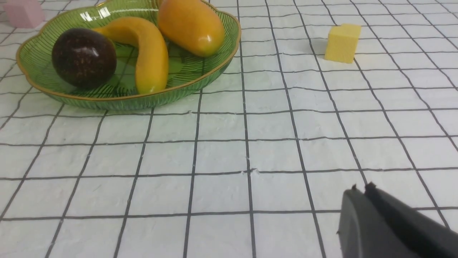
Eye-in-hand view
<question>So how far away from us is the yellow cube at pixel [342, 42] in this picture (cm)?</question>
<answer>~39.0 centimeters</answer>
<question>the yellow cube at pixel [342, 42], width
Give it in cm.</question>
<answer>~3.5 centimeters</answer>
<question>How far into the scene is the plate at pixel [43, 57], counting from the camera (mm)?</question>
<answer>~384 millimeters</answer>
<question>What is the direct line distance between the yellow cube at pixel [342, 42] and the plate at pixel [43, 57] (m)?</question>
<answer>~0.355 meters</answer>
